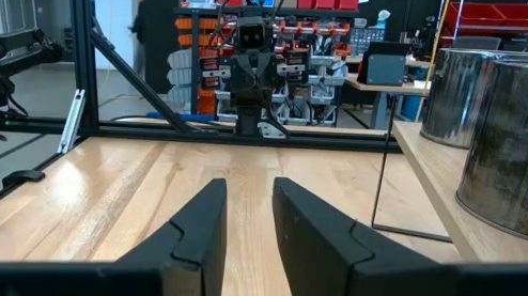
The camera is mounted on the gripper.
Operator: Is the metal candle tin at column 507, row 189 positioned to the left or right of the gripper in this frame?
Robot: right
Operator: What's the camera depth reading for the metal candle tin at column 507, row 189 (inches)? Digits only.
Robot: 7.0
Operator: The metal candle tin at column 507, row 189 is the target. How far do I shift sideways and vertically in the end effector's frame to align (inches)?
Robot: right: 5.6, down: 1.4
